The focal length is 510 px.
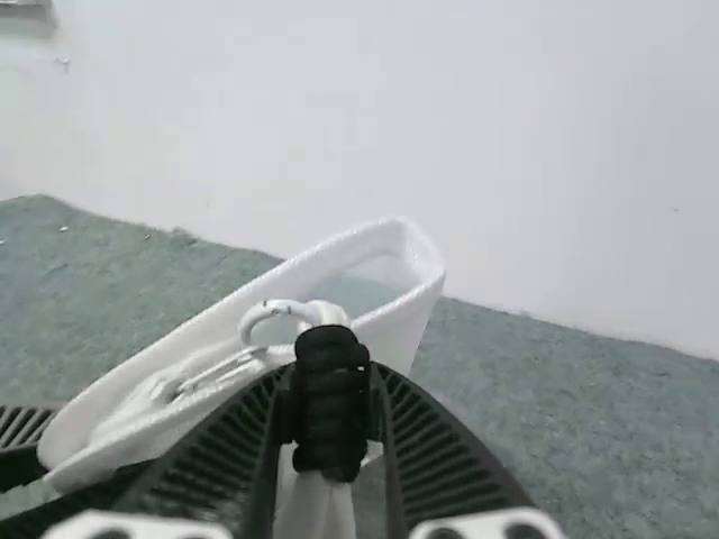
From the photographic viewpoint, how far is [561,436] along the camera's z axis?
1.424 feet

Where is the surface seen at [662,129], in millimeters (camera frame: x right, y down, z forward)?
(268, -128, 465)

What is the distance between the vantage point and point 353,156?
57.1 centimetres

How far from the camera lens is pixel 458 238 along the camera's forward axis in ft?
1.905

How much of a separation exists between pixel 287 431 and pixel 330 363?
1.9 centimetres

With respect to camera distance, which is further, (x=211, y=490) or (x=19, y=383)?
(x=19, y=383)

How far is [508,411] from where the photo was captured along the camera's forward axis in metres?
0.458

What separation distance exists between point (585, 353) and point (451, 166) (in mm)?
240

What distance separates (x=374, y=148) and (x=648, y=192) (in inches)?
11.07

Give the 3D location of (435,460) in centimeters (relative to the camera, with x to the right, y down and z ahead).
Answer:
(1.2, 3.5, 9.2)

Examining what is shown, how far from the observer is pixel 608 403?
465 millimetres

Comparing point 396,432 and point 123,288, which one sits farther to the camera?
point 123,288

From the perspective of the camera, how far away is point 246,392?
0.115 meters

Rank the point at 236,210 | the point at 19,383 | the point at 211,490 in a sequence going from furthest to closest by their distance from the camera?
the point at 236,210
the point at 19,383
the point at 211,490

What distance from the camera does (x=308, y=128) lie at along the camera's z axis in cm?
57.3

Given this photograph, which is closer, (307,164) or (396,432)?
(396,432)

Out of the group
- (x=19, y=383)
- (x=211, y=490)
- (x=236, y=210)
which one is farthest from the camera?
(x=236, y=210)

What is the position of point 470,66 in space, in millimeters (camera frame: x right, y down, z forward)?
(97, -197, 491)

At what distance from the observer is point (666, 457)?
16.51 inches

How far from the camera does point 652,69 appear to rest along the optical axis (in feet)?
1.453

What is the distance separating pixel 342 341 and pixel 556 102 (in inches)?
17.14

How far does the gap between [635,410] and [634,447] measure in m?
0.045

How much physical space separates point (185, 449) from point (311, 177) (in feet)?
1.727
